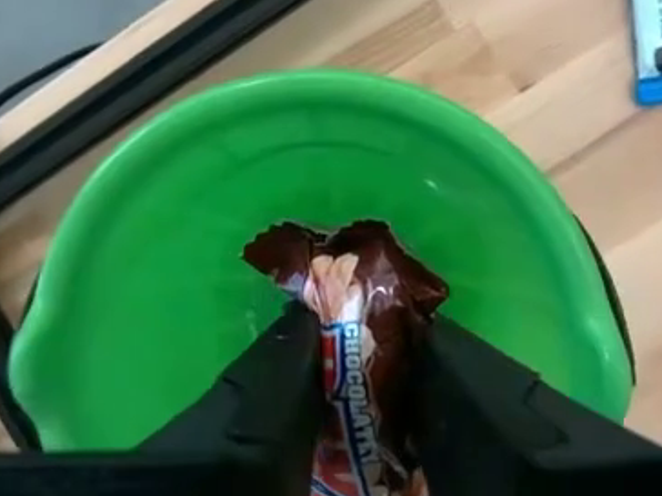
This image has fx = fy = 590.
What horizontal-and-vertical displacement aligns the gripper with the glossy brown candy near 348,322 in centimeters? Number only. Count right and up as positive.
(0, 1)
Left of the end effector or right of it, where's the round green basket near 159,240?
left
Along the approach direction, how far must the gripper still advance to reach the round green basket near 159,240 in centimeters? Number only.
10
